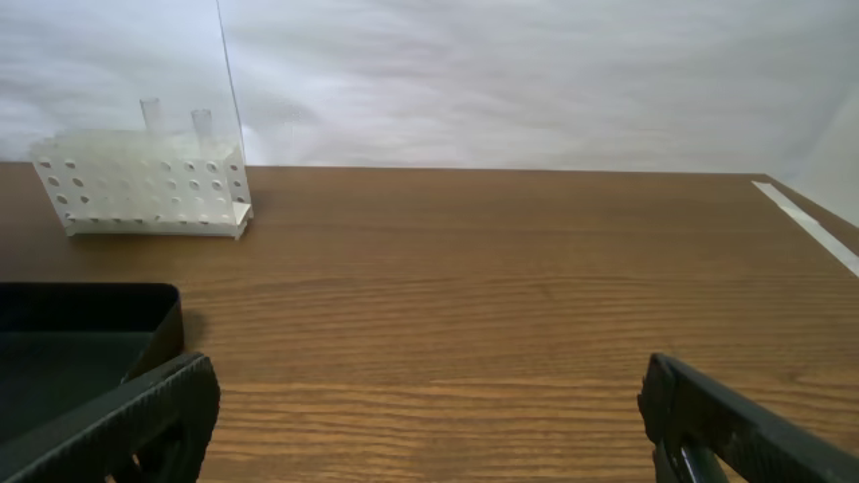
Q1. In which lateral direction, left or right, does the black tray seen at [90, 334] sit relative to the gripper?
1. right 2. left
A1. 2.

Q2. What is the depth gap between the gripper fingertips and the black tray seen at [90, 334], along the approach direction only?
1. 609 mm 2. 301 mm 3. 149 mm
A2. 3.

